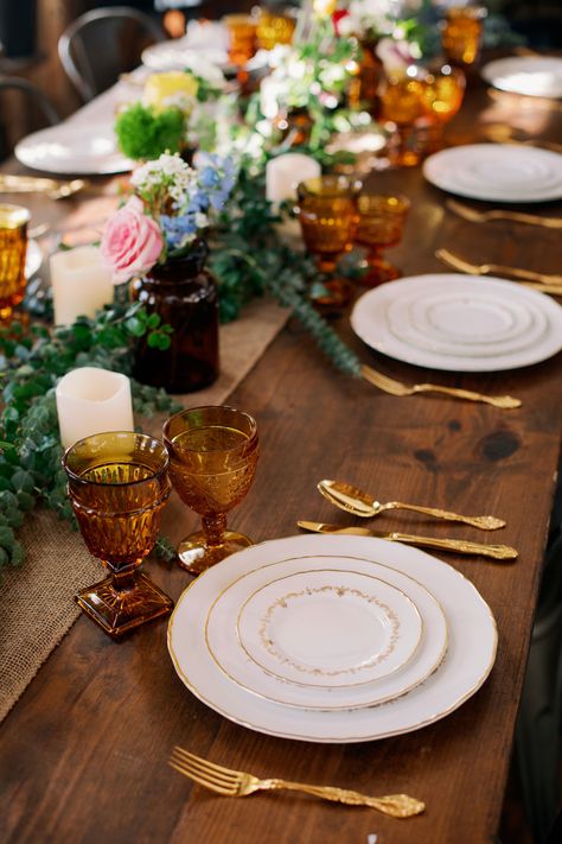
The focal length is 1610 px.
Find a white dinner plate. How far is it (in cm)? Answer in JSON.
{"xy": [356, 721], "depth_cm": 123.7}
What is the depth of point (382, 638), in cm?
131.1
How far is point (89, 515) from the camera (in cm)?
133.1
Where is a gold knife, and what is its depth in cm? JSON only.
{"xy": [417, 540], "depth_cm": 148.4}
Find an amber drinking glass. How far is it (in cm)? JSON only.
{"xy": [120, 524], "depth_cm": 133.3}
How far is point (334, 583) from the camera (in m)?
1.377
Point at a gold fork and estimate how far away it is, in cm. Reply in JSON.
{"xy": [255, 785], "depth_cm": 120.9}
